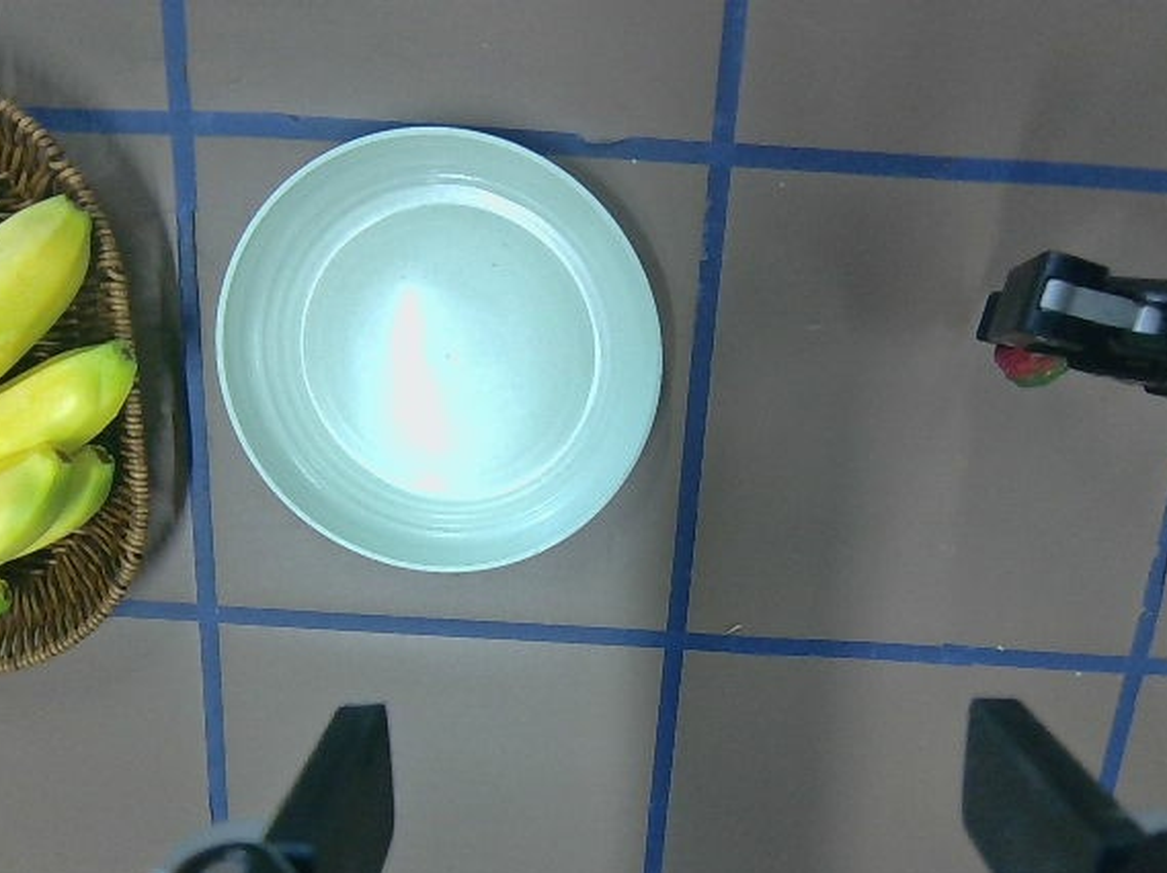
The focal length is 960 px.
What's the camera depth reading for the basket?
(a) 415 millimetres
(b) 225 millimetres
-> (a) 415 millimetres
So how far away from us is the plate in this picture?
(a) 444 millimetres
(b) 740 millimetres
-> (a) 444 millimetres
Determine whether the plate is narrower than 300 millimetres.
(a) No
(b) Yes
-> (b) Yes
